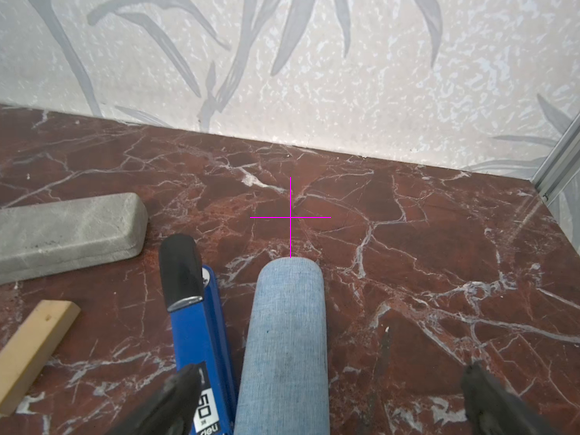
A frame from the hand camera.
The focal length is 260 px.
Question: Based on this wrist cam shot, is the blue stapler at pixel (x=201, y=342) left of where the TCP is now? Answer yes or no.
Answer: yes

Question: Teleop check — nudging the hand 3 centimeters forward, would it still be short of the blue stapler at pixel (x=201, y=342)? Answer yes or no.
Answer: yes

